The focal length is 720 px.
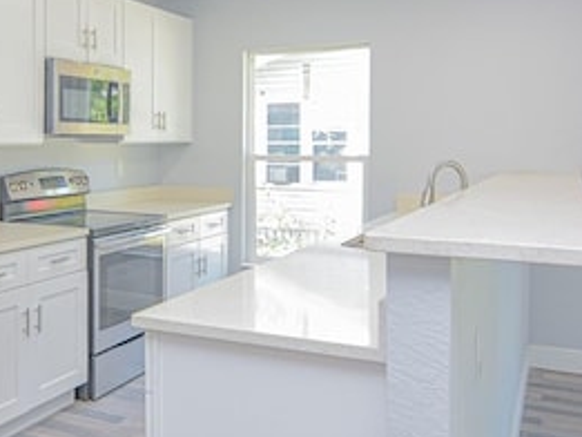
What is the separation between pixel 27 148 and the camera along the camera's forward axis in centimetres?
386

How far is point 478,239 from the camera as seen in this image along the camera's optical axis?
1.39m

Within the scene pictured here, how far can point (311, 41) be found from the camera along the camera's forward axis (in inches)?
191

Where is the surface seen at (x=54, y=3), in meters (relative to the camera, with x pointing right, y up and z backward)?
(-1.23, 1.12, -3.55)

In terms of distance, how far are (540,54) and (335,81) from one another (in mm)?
1221

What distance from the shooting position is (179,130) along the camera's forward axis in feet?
16.4

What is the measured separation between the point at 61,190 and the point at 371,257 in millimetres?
2208

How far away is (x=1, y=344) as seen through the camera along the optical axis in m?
2.93

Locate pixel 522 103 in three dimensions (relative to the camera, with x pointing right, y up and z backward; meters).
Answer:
(1.31, 0.68, -4.47)

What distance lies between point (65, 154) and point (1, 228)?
895 millimetres

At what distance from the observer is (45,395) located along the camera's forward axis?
323 centimetres

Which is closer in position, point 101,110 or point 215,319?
point 215,319

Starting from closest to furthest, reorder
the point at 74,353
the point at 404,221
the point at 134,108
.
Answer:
the point at 404,221
the point at 74,353
the point at 134,108

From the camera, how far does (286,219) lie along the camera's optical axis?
16.9 feet

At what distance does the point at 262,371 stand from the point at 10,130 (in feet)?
7.05

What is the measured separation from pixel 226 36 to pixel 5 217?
7.11 feet

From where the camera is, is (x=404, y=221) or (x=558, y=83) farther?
(x=558, y=83)

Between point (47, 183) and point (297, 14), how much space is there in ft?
6.73

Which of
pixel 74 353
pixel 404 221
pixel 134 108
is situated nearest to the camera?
pixel 404 221

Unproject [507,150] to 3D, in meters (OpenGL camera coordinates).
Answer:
(1.23, 0.41, -4.51)

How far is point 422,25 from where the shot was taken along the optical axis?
4.60 m

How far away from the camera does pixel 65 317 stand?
3.36 metres

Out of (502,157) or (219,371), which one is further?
(502,157)
